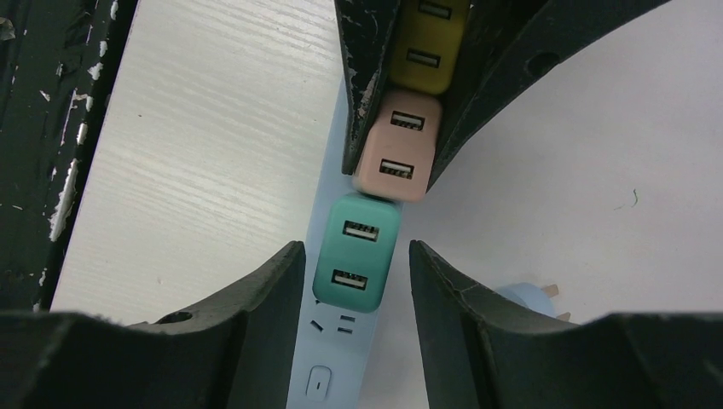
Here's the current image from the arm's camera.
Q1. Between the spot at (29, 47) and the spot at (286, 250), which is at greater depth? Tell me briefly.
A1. The spot at (29, 47) is the farther one.

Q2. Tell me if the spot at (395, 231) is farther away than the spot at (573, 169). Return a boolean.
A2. false

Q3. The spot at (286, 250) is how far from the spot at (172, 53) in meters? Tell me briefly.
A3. It comes to 0.139 meters.

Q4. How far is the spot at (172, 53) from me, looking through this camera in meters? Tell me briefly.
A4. About 0.196 meters from the camera.

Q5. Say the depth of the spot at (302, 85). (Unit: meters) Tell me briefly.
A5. The depth is 0.203 meters.

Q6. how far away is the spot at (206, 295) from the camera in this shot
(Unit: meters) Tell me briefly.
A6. It's roughly 0.212 meters from the lens.

